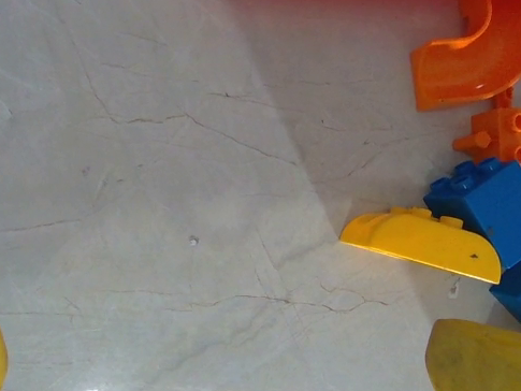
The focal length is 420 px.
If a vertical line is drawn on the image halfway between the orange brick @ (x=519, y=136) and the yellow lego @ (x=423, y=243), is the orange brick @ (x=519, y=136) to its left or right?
right
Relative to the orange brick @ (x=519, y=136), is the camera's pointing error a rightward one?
no
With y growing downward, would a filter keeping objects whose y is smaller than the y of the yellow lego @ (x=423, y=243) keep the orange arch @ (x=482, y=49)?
yes
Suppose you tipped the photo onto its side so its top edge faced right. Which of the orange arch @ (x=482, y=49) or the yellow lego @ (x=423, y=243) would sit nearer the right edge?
the orange arch
